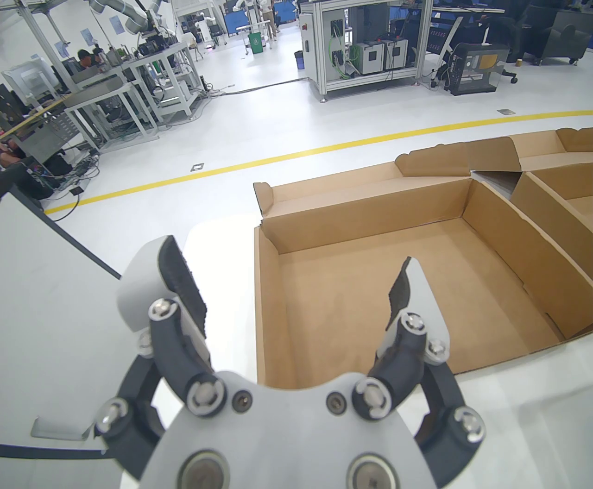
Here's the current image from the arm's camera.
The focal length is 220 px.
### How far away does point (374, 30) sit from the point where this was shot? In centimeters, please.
264.4 cm.

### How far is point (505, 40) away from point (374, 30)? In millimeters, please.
1509 mm.

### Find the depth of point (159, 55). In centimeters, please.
269.0 cm.

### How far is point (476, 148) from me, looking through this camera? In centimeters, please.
37.6 cm.

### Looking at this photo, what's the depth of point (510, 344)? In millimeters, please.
217 mm.

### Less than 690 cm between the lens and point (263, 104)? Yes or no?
Yes.

